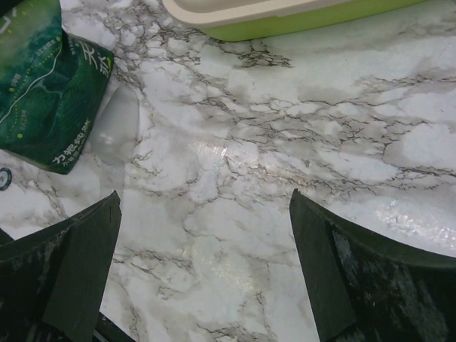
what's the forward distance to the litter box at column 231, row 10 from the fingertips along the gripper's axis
Estimated 225 mm.
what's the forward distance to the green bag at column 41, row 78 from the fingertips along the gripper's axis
Estimated 217 mm.
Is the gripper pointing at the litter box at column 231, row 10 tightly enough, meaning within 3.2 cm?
Yes
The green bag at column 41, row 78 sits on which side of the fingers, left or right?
Left, judging by the image.
